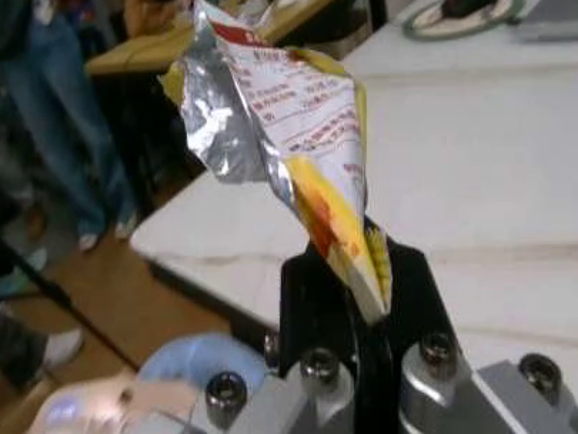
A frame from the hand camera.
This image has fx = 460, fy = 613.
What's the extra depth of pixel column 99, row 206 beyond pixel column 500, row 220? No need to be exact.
2.0 m.
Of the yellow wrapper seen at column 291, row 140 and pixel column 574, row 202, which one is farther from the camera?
Pixel column 574, row 202.
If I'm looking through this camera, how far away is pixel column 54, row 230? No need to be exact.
2.8 m.
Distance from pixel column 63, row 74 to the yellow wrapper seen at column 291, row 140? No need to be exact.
2.2 m.
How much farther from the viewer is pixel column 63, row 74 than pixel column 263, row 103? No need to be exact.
1.9 m.
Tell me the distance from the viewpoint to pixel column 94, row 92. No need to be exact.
2.1 m.
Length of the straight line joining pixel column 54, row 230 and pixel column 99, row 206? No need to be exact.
0.5 m.
